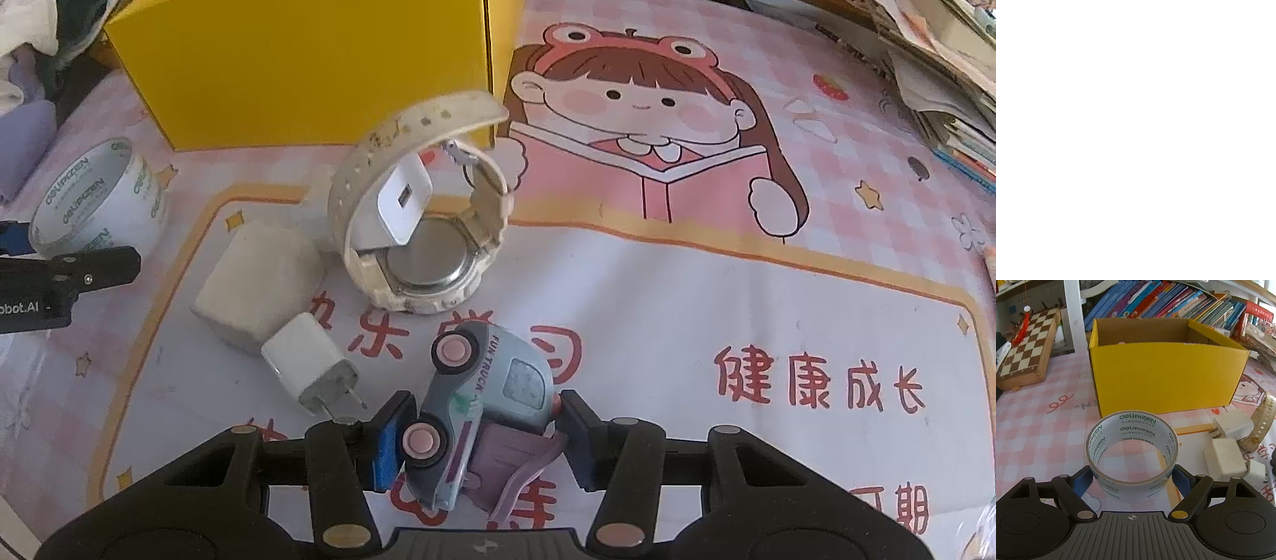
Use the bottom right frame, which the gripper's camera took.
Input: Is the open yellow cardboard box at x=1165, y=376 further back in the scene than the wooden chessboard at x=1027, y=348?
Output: No
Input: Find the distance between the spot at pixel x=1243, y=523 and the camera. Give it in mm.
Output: 44 millimetres
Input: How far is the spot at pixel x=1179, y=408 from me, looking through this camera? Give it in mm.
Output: 252 millimetres
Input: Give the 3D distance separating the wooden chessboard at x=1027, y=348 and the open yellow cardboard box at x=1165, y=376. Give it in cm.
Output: 35.7 centimetres
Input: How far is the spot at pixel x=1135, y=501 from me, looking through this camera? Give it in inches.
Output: 5.0 inches
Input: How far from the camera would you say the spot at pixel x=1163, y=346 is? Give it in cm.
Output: 17.0 centimetres
